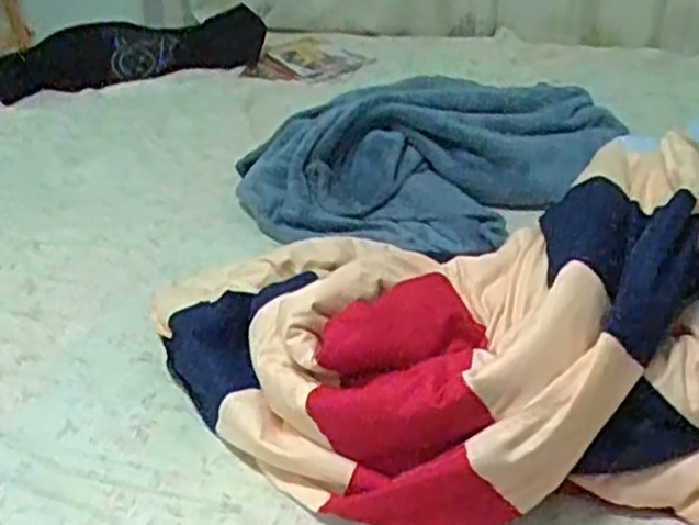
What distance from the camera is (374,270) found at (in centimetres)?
67.8

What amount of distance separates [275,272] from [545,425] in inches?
15.06

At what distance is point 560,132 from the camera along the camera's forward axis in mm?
1046

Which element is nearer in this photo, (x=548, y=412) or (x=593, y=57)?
(x=548, y=412)

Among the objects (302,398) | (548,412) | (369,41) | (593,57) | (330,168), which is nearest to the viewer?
(548,412)

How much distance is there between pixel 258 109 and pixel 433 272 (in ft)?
2.70

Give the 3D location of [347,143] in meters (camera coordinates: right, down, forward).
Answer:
(-0.003, -0.165, 1.076)

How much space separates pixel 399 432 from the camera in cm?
60.9

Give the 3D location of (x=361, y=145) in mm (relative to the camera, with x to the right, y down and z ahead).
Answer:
(17, -161, 1071)

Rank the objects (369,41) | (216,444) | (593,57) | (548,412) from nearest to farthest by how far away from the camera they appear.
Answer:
(548,412) → (216,444) → (593,57) → (369,41)

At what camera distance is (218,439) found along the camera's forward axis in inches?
28.52

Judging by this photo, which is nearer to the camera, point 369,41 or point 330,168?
point 330,168

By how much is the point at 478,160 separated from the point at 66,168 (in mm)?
649

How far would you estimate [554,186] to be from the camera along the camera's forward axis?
106.6cm

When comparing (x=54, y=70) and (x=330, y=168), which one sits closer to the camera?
(x=330, y=168)

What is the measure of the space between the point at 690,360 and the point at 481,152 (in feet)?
1.67

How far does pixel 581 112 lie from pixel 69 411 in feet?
2.37

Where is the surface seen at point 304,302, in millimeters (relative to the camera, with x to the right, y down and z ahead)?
(-38, 34, 658)

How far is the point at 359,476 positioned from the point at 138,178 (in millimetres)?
725

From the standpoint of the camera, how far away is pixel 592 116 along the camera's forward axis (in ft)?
3.34

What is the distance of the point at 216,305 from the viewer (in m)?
0.82

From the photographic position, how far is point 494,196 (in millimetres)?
1057

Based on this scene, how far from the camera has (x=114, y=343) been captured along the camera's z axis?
85.8cm
